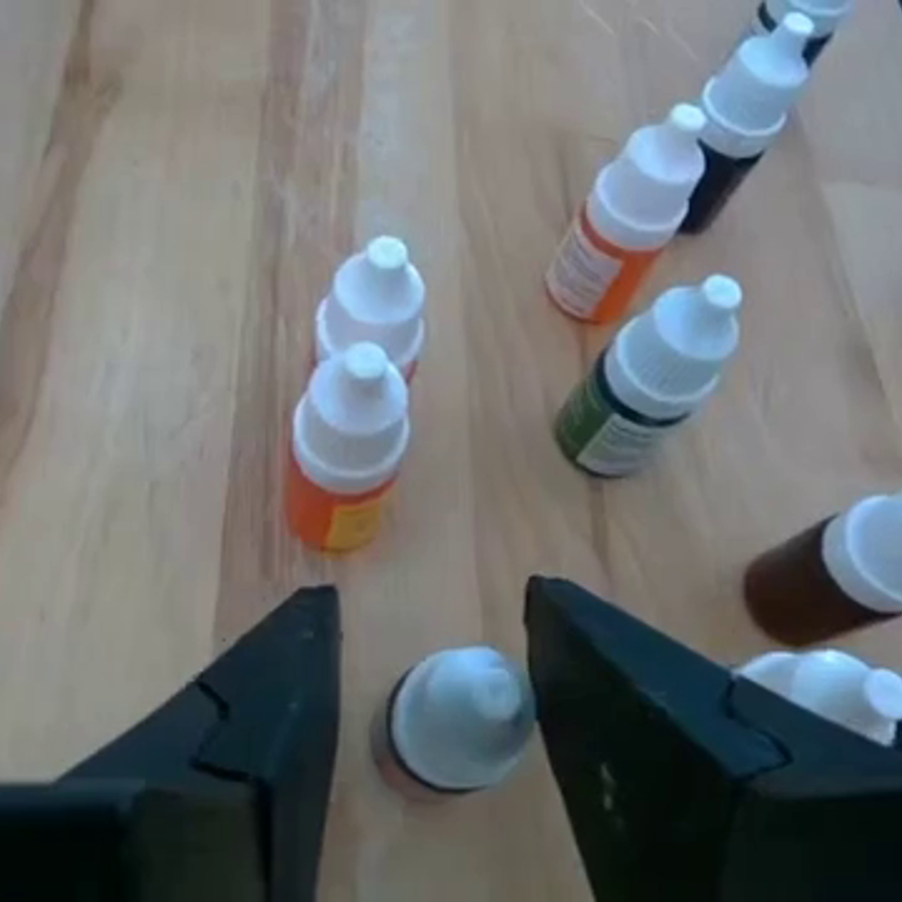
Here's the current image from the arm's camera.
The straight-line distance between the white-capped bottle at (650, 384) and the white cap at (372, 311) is 49 millimetres.
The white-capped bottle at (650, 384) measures 18 millimetres across.
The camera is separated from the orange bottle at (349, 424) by 115 millimetres.
